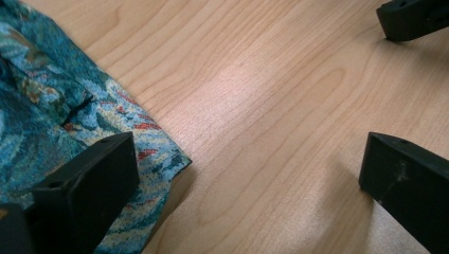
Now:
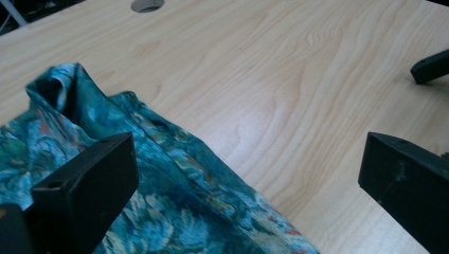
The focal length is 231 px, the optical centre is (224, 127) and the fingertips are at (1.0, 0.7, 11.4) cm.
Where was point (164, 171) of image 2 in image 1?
out of view
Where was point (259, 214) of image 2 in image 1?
[108, 106]
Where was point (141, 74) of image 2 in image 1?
out of view
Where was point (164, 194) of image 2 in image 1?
out of view
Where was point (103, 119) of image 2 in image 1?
out of view
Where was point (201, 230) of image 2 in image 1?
out of view
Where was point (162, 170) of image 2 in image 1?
out of view
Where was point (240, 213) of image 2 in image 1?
[74, 102]
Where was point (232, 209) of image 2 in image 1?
[55, 93]
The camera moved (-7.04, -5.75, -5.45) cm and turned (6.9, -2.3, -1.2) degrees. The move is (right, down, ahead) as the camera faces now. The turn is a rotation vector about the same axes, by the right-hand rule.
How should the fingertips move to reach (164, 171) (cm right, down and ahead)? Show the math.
Match in image 1: out of view, so can't triangulate
Depth ≈ 15.4 cm
Right of the camera = (x - centre x) · depth / focal length = (164 - 224) · 15.4 / 231 = -4.0 cm
Down from the camera = (y - centre y) · depth / focal length = (171 - 127) · 15.4 / 231 = 2.9 cm
Offset = (right, down, depth) - fingertips = (-4.0, 2.9, 15.4) - (1.0, 0.7, 11.4) = (-5.0, 2.2, 4.0) cm
Would closing now pinch that exact spot? no
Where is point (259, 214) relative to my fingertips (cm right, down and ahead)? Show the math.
Match in image 1: (108, 106)
Lens distortion: small
Without the rotation = (108, 106) rotated by (-6.9, 2.3, 1.2) degrees = (120, 132)
Disparity in x = 120 - 259 = -139 px
Pixels from centre = 120 - 224 = -104 px
Depth = (focal length · move right - pixels from centre · move ahead) / disparity = (231 · (-7.04) - (-104) · (-5.45)) / (-139) = (-1626.24 - 566.8) / (-139) = -2193.04 / (-139) = 15.8 cm
Right of the camera = (x - centre x) · depth / focal length = (259 - 224) · 15.8 / 231 = 2.4 cm
Down from the camera = (y - centre y) · depth / focal length = (214 - 127) · 15.8 / 231 = 6.0 cm
Offset = (right, down, depth) - fingertips = (2.4, 6.0, 15.8) - (1.0, 0.7, 11.4) = (1.4, 5.3, 4.4) cm
Would closing now pinch that exact spot? no
